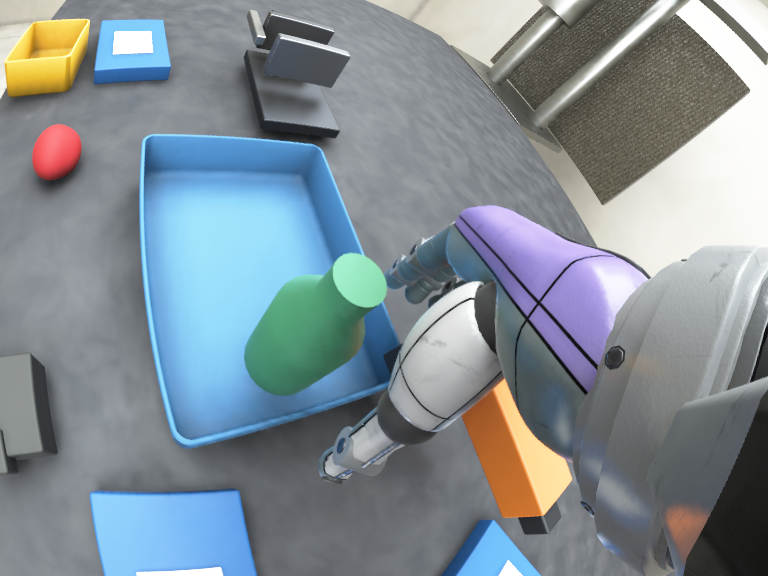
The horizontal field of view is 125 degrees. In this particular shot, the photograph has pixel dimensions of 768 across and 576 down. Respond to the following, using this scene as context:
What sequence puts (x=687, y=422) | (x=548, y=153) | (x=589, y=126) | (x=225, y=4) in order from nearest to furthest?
(x=687, y=422) → (x=225, y=4) → (x=589, y=126) → (x=548, y=153)

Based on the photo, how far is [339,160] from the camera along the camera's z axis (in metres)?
0.386

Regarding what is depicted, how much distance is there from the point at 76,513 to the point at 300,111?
0.413 meters

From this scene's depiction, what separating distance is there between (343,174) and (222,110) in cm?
15.7

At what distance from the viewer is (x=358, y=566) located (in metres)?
0.193

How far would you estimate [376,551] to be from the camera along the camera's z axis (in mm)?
206

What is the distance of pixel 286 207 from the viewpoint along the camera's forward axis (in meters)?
0.304

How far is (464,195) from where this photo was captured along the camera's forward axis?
20.06 inches

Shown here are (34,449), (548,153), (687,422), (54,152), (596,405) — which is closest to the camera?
(687,422)

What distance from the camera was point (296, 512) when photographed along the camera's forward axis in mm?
194

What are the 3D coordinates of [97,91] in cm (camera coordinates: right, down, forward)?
(-29.8, -20.5, 24.0)

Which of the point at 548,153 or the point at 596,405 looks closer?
the point at 596,405

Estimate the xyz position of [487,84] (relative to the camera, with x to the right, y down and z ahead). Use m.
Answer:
(0.374, -0.734, 1.090)

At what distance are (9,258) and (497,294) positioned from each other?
0.301 m

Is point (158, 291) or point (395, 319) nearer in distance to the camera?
point (158, 291)

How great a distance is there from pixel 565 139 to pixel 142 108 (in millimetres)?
1450

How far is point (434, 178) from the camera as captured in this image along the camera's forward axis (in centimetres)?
48.4

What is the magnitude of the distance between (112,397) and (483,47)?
2.441 metres

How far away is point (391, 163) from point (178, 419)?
1.255ft

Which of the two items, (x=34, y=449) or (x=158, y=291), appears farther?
(x=158, y=291)

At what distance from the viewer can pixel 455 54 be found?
3.448 feet

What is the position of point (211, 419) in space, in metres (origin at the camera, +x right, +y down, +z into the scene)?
(-0.107, 0.082, 0.191)

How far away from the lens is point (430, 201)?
17.62 inches
